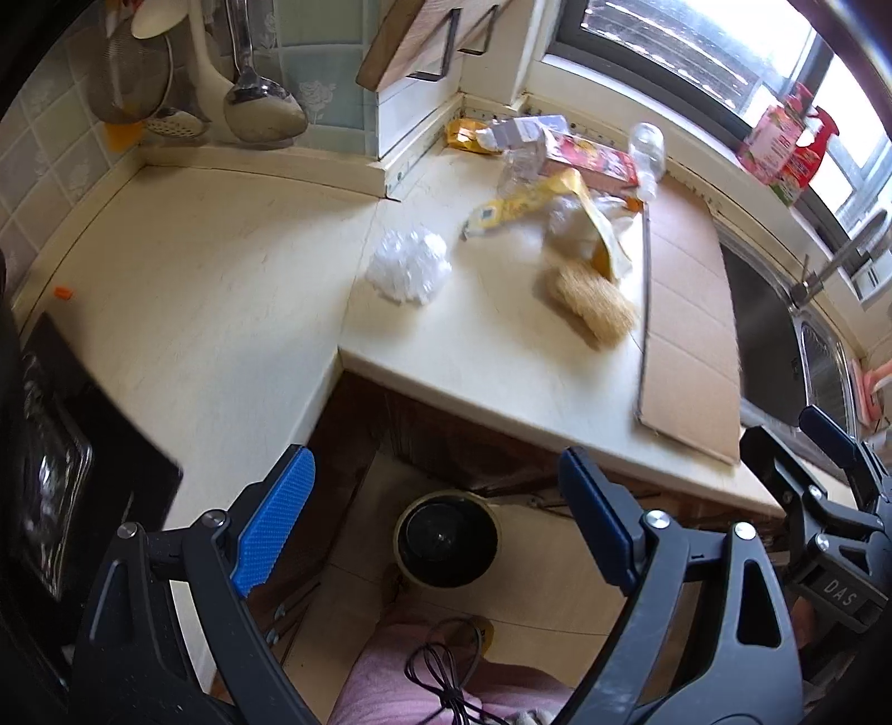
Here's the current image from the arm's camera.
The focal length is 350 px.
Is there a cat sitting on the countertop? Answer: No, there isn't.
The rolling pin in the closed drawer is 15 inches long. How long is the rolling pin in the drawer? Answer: 15 inches
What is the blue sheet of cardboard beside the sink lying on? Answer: The cardboard is brown; it's on the countertop.
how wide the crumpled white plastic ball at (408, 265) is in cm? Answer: 7.4
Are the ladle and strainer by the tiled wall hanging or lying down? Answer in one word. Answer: Hanging
